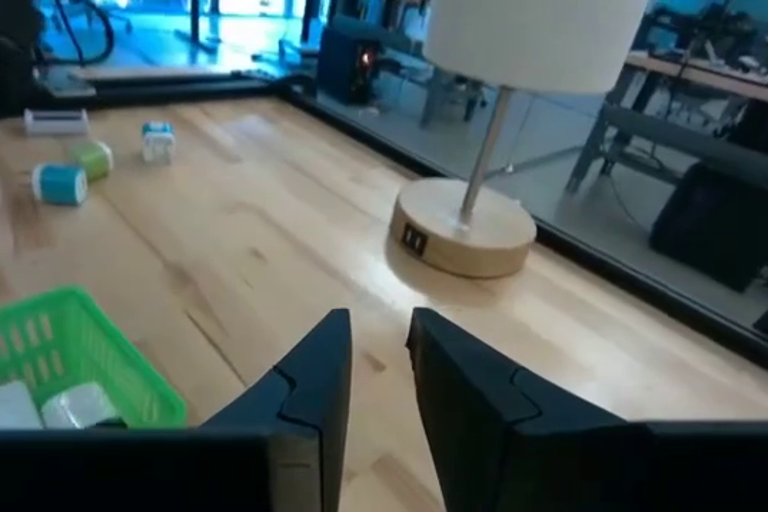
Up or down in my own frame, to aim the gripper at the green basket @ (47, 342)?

Down.

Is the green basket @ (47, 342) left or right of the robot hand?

Left.

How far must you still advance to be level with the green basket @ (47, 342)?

~12.0 centimeters.

